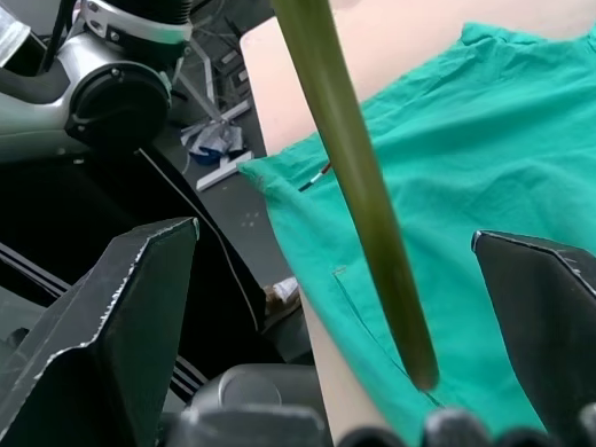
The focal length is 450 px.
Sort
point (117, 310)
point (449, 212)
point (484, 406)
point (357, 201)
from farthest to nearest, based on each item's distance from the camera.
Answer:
point (449, 212)
point (484, 406)
point (357, 201)
point (117, 310)

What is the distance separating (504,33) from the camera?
343mm

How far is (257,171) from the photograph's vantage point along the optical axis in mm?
381

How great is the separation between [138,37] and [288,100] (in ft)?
0.766

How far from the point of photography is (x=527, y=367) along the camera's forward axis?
0.082 meters

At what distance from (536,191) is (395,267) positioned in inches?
7.87

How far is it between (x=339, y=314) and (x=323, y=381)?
0.038m

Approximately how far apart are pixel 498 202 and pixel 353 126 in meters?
0.207

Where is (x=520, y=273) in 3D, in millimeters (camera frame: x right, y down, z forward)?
(42, 9, 84)

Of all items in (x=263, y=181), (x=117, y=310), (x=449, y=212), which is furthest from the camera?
(x=263, y=181)

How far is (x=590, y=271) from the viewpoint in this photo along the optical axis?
7.0 centimetres

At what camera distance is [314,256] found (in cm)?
30.6

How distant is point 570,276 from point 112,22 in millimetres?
278

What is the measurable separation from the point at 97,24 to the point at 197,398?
0.359 metres

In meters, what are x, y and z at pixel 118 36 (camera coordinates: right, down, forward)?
(-0.108, -0.113, 0.271)

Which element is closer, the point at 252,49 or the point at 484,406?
the point at 484,406

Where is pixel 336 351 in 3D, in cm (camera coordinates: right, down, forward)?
(2.3, 7.3, 26.4)

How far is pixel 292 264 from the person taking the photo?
30.8 cm

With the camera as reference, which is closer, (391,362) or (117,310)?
(117,310)

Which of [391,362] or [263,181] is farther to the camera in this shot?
[263,181]

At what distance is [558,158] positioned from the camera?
0.259 meters

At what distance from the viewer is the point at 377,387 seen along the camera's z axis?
227mm

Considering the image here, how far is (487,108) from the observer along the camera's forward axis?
309 mm
